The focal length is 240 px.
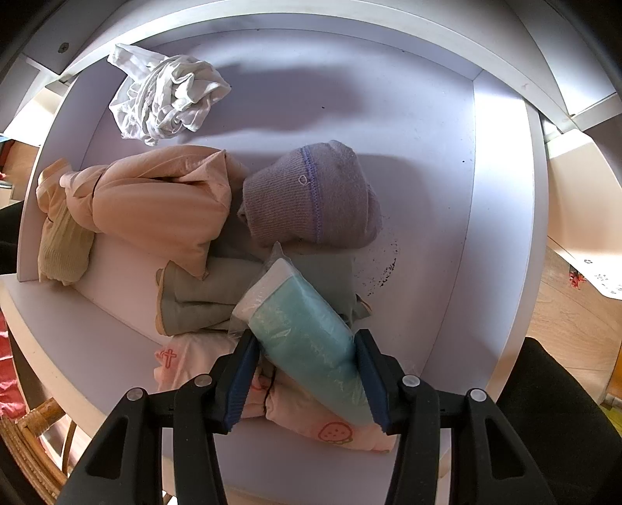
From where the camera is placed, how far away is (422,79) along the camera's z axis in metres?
0.180

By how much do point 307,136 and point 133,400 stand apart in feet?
0.739

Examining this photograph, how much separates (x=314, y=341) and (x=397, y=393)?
0.046 m

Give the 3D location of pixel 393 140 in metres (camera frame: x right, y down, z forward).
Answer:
(0.078, -0.118, 0.189)

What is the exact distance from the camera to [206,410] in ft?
0.211

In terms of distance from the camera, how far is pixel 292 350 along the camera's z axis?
4.14 inches

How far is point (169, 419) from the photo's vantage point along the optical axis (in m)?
0.060

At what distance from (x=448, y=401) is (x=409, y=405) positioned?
1.7cm

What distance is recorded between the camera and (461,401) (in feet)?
0.223

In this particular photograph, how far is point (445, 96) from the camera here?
0.180 meters

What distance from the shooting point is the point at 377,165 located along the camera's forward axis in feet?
0.626

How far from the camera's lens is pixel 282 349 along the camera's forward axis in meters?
0.105

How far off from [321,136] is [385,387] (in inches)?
7.94

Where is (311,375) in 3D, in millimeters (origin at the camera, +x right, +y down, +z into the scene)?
(1, 51, 107)

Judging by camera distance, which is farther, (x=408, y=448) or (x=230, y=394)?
(x=230, y=394)
